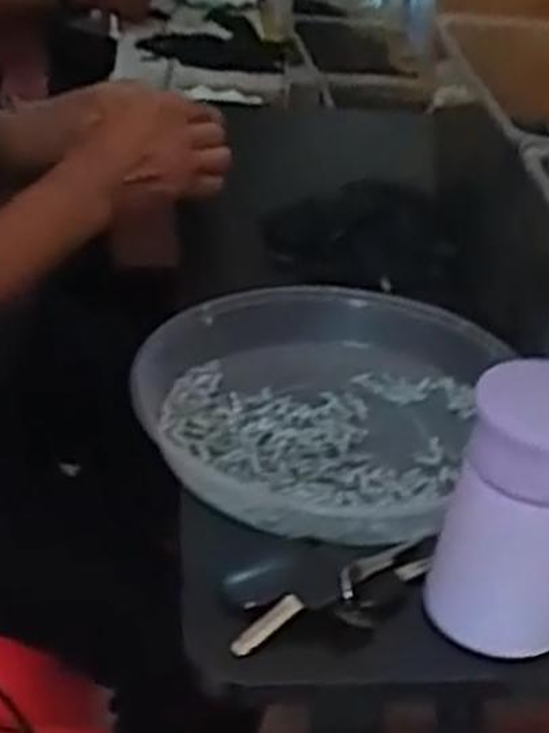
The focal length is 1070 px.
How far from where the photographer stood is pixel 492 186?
3.171 ft

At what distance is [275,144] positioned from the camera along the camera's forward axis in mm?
1293

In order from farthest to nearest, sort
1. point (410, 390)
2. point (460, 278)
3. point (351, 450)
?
point (460, 278) → point (410, 390) → point (351, 450)

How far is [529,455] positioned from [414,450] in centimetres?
18.8

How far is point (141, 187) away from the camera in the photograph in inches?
35.06

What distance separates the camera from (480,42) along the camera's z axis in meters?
1.241

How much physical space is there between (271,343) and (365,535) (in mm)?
213

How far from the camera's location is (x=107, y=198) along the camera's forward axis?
86.4cm

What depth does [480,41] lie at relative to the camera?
4.065 feet

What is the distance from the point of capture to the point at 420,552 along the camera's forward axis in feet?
1.832

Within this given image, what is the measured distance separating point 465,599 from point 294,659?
86 mm

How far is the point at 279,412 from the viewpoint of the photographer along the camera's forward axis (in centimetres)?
66.4

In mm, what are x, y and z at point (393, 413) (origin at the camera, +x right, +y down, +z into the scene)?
(77, 31, 685)

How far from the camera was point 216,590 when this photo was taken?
0.510m

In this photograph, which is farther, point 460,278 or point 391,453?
point 460,278

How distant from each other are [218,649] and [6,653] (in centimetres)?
49.0

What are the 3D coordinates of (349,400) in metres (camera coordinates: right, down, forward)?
(0.048, 0.023, 0.684)

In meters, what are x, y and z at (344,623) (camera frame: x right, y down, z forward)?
(0.034, 0.124, 0.501)

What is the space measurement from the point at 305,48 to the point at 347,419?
80.86 inches

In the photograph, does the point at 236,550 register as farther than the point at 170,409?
No

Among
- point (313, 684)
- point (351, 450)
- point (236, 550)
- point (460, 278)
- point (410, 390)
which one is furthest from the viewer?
point (460, 278)

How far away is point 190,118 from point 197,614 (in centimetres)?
53.1

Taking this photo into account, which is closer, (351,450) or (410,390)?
(351,450)
